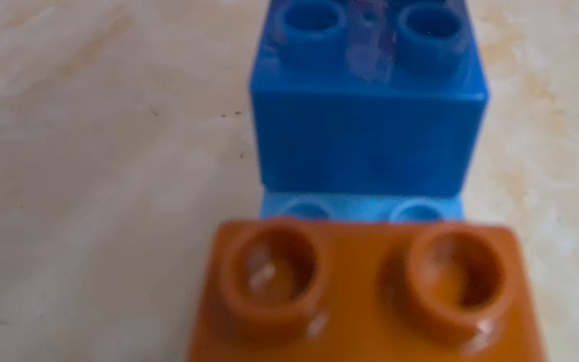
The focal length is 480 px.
### Does the spot at pixel (x=183, y=193) fall at a range of less than 12 inches from the camera?
Yes.

### The spot at pixel (x=62, y=83) to the dark blue square at (x=369, y=85), how far? Reply in plain English.
Best guess: 7.4 inches.

### Camera-wise, the dark blue square at (x=369, y=85) or the spot at pixel (x=62, y=83), which is closer? Reply in plain English.
Looks like the dark blue square at (x=369, y=85).

